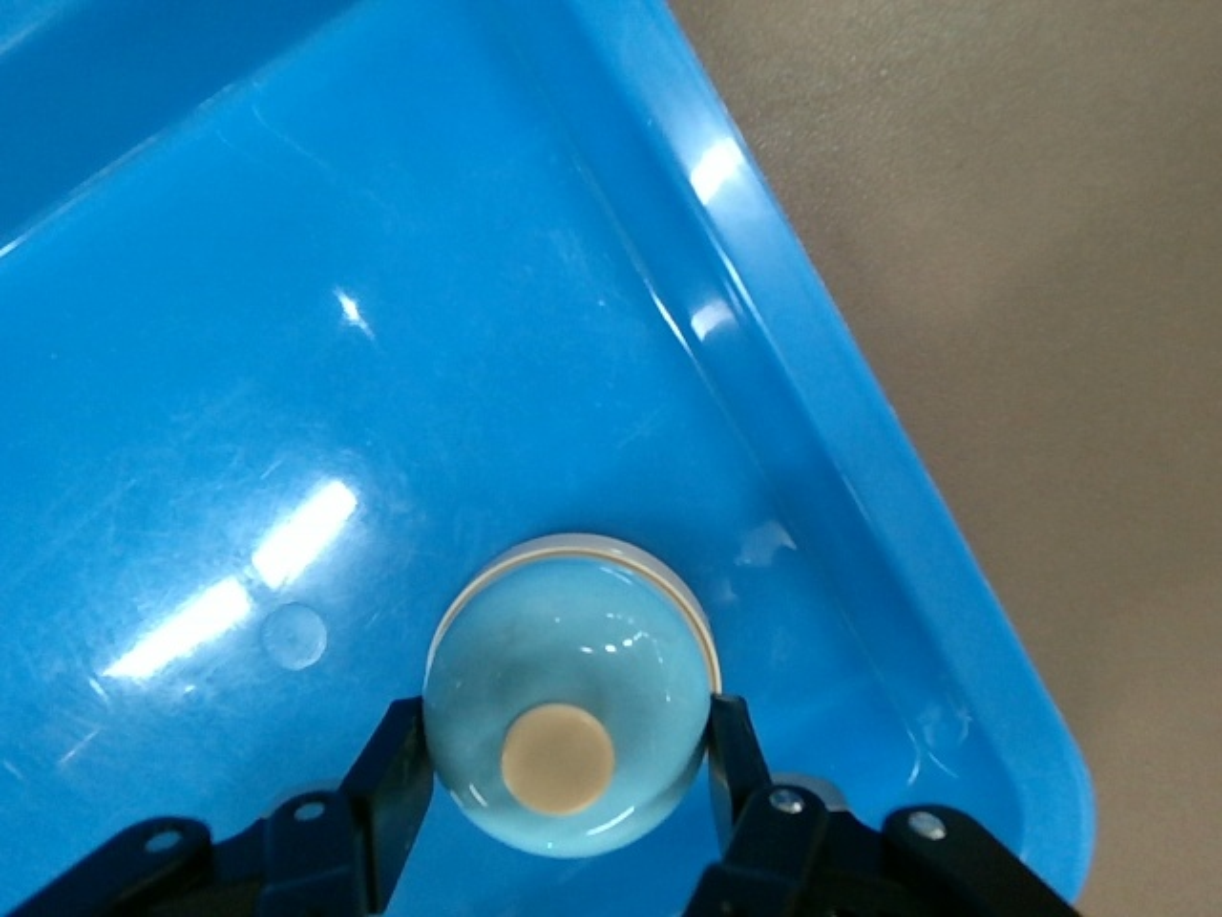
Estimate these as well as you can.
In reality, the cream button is 1.9 centimetres wide.
